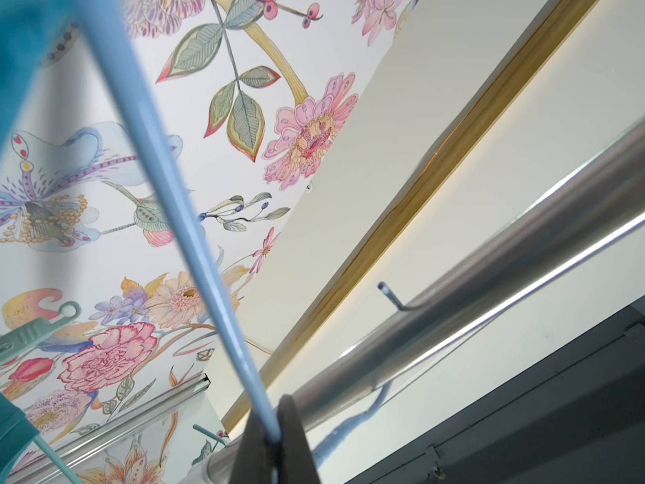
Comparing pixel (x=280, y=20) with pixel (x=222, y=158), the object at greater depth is pixel (x=222, y=158).
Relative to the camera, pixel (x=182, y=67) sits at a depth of 9 inches.
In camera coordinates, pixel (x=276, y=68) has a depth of 12 inches.
